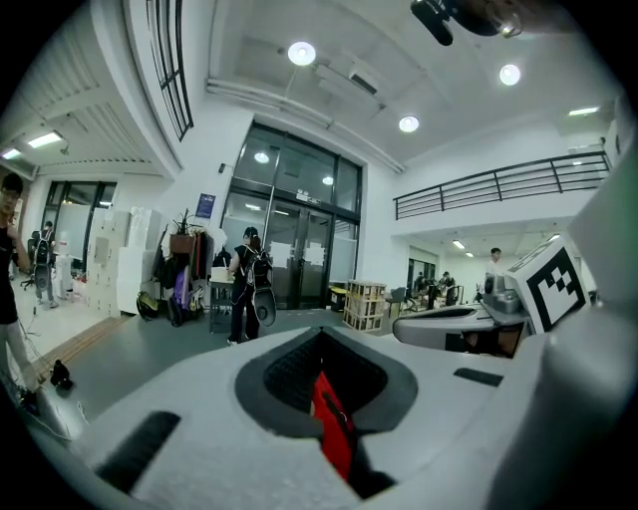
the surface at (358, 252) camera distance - 4.1 m
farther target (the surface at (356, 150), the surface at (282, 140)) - the surface at (356, 150)
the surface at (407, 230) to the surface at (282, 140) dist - 4.2 m
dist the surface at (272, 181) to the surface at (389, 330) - 4.0 m
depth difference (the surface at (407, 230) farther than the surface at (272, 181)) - 0.9 m
